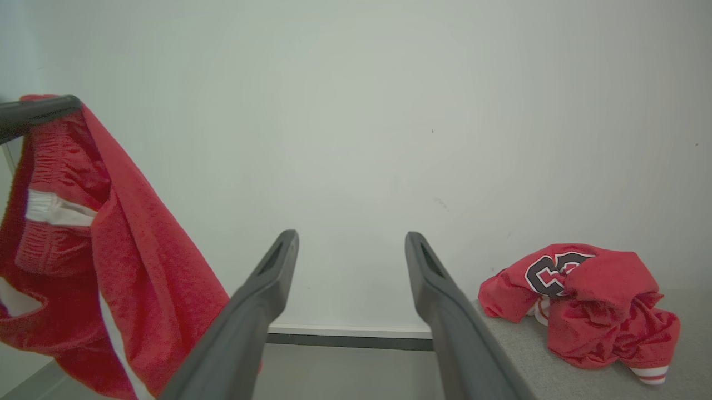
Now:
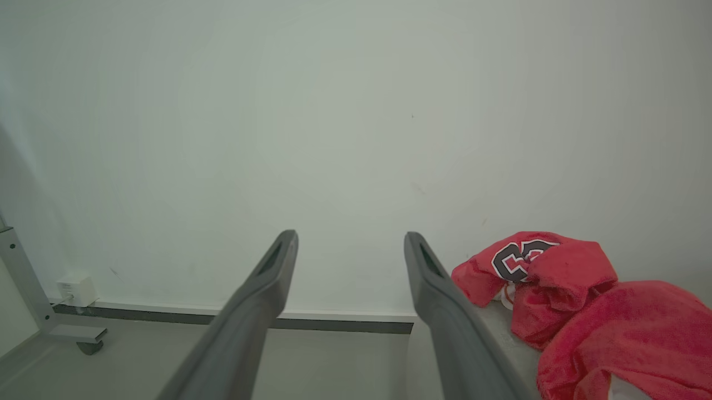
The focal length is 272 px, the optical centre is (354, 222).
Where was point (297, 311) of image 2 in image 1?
[318, 327]
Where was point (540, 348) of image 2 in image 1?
[581, 364]
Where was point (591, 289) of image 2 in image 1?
[635, 301]
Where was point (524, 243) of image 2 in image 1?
[558, 256]
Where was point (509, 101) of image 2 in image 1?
[530, 114]
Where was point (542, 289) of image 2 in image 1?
[580, 303]
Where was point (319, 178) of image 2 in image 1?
[340, 193]
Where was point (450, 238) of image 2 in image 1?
[473, 251]
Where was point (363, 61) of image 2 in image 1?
[383, 80]
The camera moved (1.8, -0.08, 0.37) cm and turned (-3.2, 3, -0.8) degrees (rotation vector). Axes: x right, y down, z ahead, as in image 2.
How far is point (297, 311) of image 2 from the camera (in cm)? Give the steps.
Same point in image 1: (318, 327)
Lens distortion: small
Corrected for the turn = (318, 327) rotated by (3.2, -3, 0.8) degrees = (303, 310)
Parallax in x = 303 - 297 = 6 px, too small to triangulate
Depth by eye ~ 80.0 cm
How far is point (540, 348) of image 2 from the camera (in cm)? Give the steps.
Same point in image 1: (581, 364)
Lens distortion: too large to triangulate
Depth by eye ~ 29.2 cm
